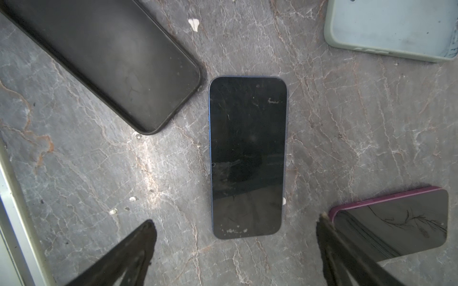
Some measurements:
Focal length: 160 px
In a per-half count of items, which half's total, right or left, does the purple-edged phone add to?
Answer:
right
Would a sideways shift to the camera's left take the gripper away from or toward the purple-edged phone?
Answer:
away from
